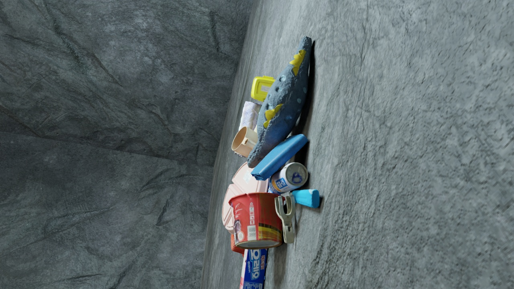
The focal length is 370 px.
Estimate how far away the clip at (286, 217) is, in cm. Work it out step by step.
Endpoints: (284, 193), (287, 243)
Real span ≈ 10.8 cm
Span in the image = √((287 - 284)² + (243 - 193)²) = 50 px
Depth = focal length · real span / span in the image = 370 · 10.8 / 50 = 79.9 cm
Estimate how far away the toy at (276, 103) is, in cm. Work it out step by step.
Endpoints: (311, 40), (248, 167)
Real span ≈ 33.8 cm
Span in the image = √((311 - 248)² + (167 - 40)²) = 142 px
Depth = focal length · real span / span in the image = 370 · 33.8 / 142 = 88.1 cm
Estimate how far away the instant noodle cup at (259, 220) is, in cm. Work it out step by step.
Endpoints: (256, 192), (256, 249)
Real span ≈ 13.3 cm
Span in the image = 249 - 192 = 57 px
Depth = focal length · real span / span in the image = 370 · 13.3 / 57 = 86.3 cm
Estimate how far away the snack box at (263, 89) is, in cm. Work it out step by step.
Endpoints: (267, 76), (254, 99)
Real span ≈ 8.6 cm
Span in the image = √((267 - 254)² + (99 - 76)²) = 26 px
Depth = focal length · real span / span in the image = 370 · 8.6 / 26 = 122.4 cm
